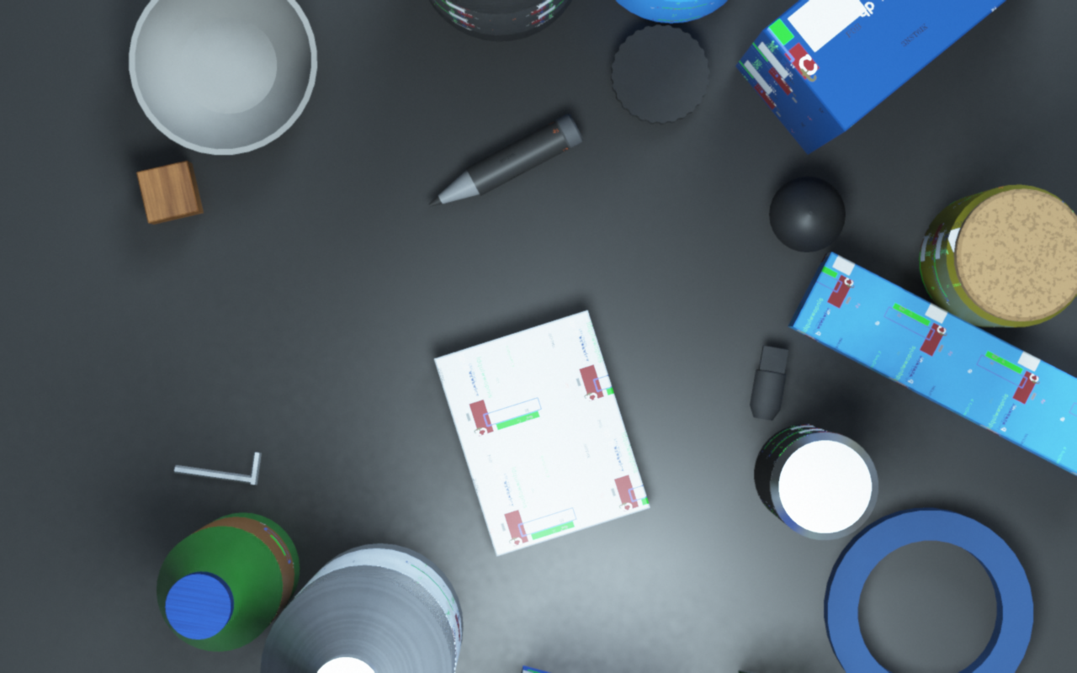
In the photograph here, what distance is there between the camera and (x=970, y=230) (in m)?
1.608

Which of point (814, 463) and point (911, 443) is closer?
point (814, 463)

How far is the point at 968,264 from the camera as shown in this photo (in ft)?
5.277

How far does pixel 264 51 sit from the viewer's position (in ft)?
5.728

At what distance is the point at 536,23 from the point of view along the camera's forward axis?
66.69 inches

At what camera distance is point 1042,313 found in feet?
5.278

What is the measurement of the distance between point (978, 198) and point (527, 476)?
0.282m

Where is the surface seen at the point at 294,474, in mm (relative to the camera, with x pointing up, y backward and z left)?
(-73, -1751, 129)

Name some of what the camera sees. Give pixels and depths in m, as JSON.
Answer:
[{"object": "ball", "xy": [807, 214], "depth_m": 1.710}]

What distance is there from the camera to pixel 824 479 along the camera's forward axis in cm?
161.7

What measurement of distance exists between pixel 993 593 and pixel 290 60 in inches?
18.34

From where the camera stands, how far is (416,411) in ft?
5.744

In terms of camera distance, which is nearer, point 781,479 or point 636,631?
point 781,479

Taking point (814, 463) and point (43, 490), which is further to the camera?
point (43, 490)

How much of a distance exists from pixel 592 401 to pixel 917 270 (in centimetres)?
18.7

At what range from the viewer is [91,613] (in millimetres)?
1751

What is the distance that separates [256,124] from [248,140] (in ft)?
0.052

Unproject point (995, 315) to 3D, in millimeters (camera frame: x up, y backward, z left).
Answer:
(10, -1613, -223)
